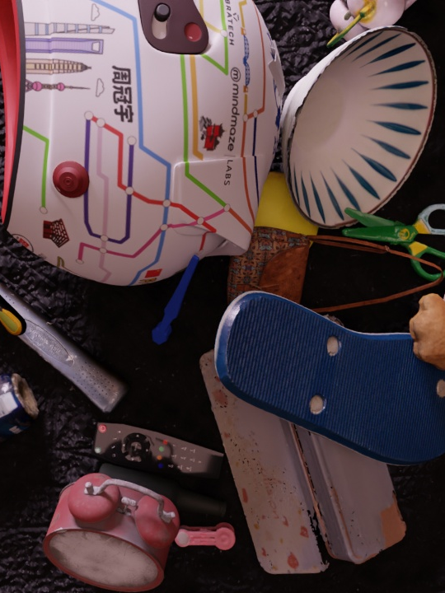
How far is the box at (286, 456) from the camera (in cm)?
70.0
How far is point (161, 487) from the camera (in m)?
0.69
